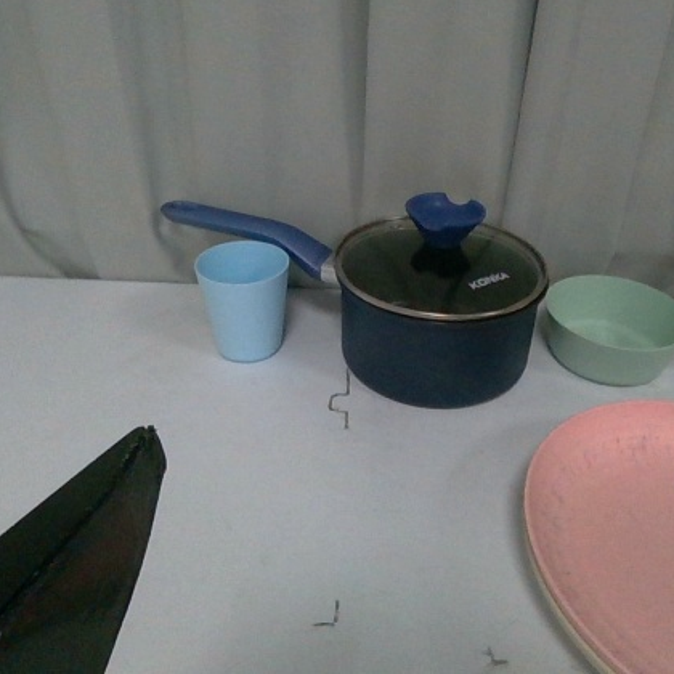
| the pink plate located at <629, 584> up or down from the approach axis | down |
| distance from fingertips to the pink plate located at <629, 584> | 33 centimeters |
